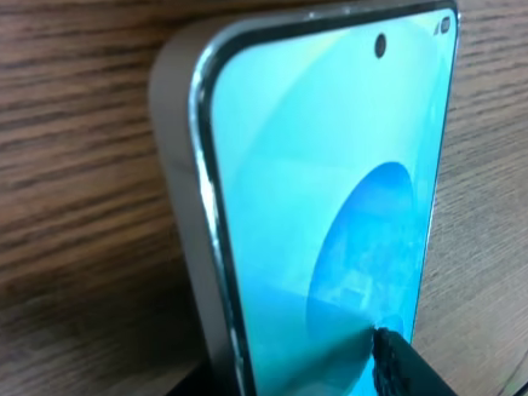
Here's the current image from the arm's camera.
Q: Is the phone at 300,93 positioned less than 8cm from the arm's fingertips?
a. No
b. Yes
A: b. Yes
